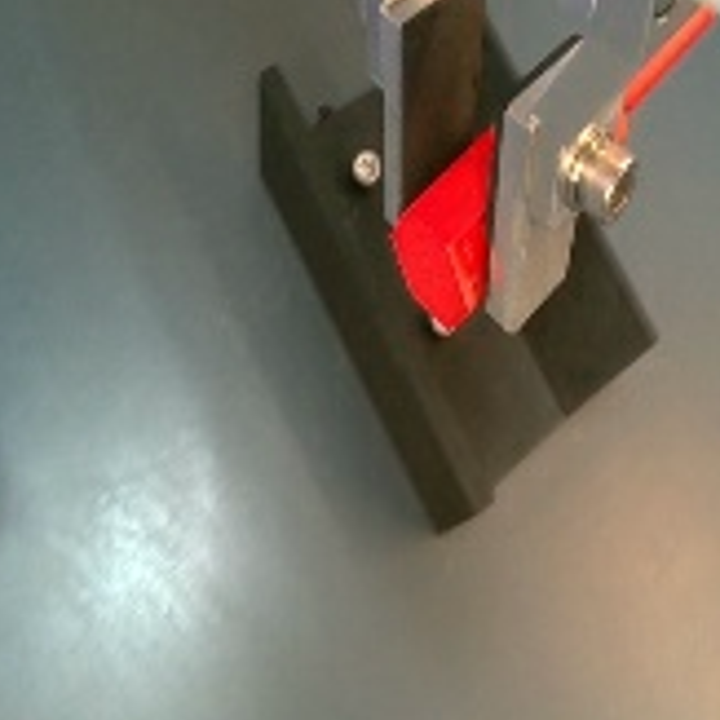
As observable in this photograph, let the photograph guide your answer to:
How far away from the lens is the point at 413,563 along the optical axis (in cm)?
23.9

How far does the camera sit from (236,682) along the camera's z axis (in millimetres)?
223

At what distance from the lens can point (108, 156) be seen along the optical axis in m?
0.255

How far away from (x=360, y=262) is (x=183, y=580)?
0.316 ft

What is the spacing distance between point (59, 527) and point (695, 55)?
0.973ft

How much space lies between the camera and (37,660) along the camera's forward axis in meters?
0.218

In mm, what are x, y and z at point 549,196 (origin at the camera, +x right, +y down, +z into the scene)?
(34, -22, 121)

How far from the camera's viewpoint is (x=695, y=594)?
0.250 meters

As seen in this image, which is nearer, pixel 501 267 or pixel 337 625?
pixel 501 267

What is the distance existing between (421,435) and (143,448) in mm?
93

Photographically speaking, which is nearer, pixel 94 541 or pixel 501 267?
pixel 501 267

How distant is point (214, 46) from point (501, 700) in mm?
208

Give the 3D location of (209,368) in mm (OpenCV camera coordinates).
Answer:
(-51, 2, 243)

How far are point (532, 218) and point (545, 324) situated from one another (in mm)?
128

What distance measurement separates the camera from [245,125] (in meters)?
0.264

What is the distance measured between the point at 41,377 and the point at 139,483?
41 mm

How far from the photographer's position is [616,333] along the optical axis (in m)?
0.234

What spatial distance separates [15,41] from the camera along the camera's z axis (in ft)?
0.849

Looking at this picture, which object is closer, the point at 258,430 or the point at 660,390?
the point at 258,430

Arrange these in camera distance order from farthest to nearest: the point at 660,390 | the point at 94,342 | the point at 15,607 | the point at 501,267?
the point at 660,390 > the point at 94,342 > the point at 15,607 > the point at 501,267

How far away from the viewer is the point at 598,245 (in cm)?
23.2

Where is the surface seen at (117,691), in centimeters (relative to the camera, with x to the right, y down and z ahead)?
(-7.4, 7.7, 21.9)

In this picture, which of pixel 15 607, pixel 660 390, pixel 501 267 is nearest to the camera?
pixel 501 267
